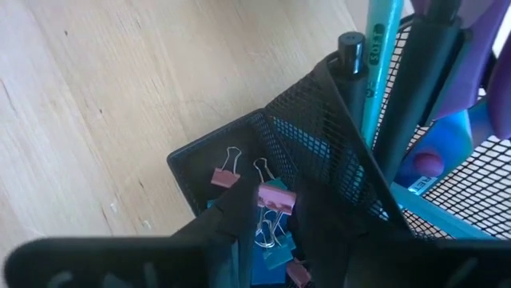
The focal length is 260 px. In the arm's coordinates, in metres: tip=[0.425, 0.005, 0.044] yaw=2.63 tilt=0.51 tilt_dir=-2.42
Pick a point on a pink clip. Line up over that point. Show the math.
Pink clip: at (299, 274)
Going straight down, the gripper lands at: (260, 184)
Error right in the picture ≈ 0.021 m
Error up in the picture ≈ -0.050 m
Picture right, in the arm's axes = (cos(yaw), sin(yaw)) = (cos(2.63), sin(2.63)) = (-0.872, 0.490)
Picture up, in the arm's axes = (-sin(yaw), cos(yaw)) = (-0.490, -0.872)
Move = error right * picture right + error up * picture up = 0.021 * (-0.872, 0.490) + (-0.050) * (-0.490, -0.872) = (0.006, 0.054) m
Target = tip + move = (0.425, 0.005) + (0.006, 0.054) = (0.431, 0.059) m
Distance to move = sqrt(0.006^2 + 0.054^2) = 0.054 m
Lined up to begin with (within 0.02 m)? 0.054 >= 0.02, so no
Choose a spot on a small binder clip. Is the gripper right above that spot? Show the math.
Small binder clip: at (224, 178)
Going straight down, the gripper lands at: (260, 184)
Error right in the picture ≈ -0.021 m
Error up in the picture ≈ 0.003 m
Picture right, in the arm's axes = (cos(yaw), sin(yaw)) = (cos(2.63), sin(2.63)) = (-0.872, 0.490)
Picture up, in the arm's axes = (-sin(yaw), cos(yaw)) = (-0.490, -0.872)
Move = error right * picture right + error up * picture up = -0.021 * (-0.872, 0.490) + 0.003 * (-0.490, -0.872) = (0.017, -0.013) m
Target = tip + move = (0.425, 0.005) + (0.017, -0.013) = (0.442, -0.008) m
Distance to move = sqrt(0.017^2 + (-0.013)^2) = 0.021 m
Lined up (within 0.02 m)? 0.021 >= 0.02, so no
